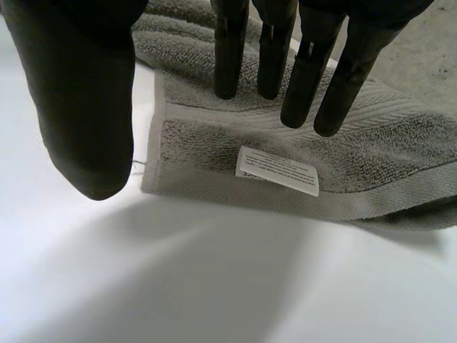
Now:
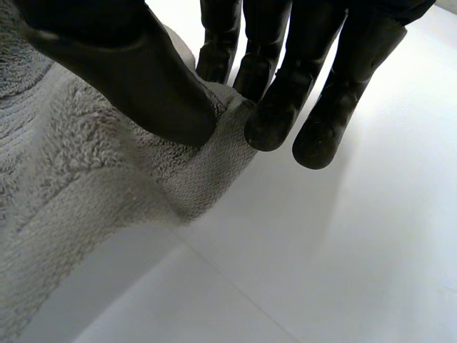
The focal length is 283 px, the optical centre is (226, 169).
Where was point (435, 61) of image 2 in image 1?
out of view
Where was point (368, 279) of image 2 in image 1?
out of view
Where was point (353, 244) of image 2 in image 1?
out of view
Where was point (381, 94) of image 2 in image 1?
out of view
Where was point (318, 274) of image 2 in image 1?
out of view
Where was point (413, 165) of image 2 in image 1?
out of view
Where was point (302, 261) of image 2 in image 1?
out of view
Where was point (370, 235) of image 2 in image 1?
out of view
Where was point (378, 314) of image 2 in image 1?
out of view
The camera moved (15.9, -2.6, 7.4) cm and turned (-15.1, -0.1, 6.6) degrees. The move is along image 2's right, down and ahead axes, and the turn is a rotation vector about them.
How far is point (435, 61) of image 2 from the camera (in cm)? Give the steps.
Match in image 1: out of view, so can't triangulate
Depth by eye ~ 30.9 cm
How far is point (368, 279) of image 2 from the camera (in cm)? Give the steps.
Match in image 1: out of view, so can't triangulate
Depth by eye ~ 17.9 cm
